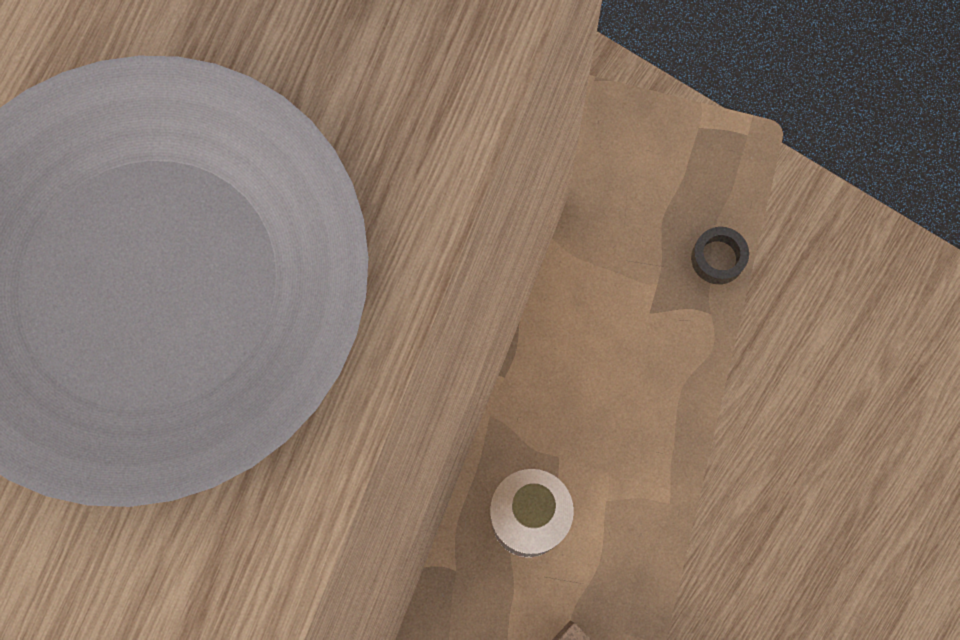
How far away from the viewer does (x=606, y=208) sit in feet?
3.298

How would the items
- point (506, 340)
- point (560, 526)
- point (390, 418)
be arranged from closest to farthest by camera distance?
1. point (390, 418)
2. point (560, 526)
3. point (506, 340)

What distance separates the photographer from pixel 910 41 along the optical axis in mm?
1745

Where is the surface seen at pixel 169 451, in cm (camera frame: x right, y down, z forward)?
(-12.6, 5.3, 45.5)

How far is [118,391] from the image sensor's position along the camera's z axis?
470mm

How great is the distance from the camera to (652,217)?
100.3cm

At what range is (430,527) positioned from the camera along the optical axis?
85.5 cm

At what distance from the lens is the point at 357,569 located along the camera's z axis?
1.739 ft

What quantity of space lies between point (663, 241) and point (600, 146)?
0.346 feet

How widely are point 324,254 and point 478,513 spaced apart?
0.514 metres

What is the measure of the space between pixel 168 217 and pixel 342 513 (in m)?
0.150

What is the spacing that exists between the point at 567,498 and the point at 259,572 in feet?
1.284

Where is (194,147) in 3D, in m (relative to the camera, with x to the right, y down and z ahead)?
(-0.125, -0.076, 0.492)

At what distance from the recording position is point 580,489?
948mm

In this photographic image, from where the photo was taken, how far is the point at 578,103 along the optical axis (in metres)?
0.771

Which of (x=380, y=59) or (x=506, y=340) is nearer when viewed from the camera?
(x=380, y=59)

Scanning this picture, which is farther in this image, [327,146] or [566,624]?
[566,624]
